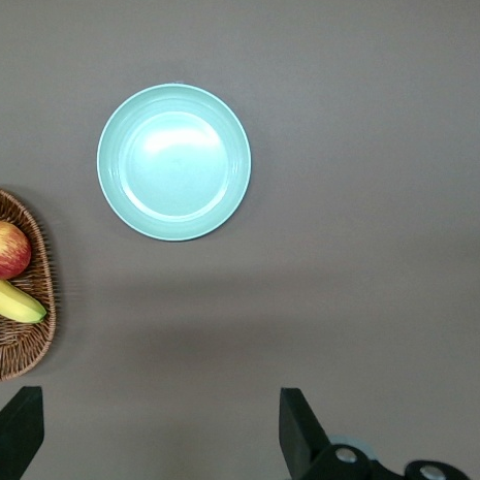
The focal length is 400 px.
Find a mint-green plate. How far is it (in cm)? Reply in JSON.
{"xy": [174, 155], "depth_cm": 52.8}
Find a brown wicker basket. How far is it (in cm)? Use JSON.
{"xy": [0, 358], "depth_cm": 57.7}
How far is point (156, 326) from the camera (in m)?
0.571
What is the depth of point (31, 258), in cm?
54.8
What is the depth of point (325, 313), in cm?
55.5
